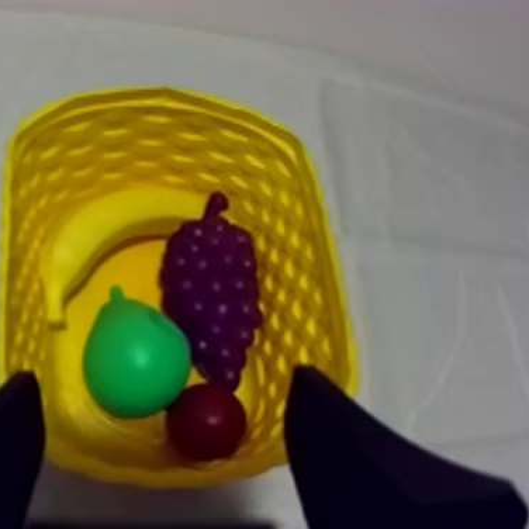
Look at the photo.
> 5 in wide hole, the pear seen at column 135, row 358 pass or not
yes
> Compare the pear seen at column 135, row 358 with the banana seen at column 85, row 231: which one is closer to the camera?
The pear is the nearer one.
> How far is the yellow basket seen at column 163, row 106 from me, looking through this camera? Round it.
That's 32 cm.
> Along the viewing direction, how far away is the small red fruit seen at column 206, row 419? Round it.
It's roughly 30 cm from the lens.
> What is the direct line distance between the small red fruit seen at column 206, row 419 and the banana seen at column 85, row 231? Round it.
Best guess: 14 cm.
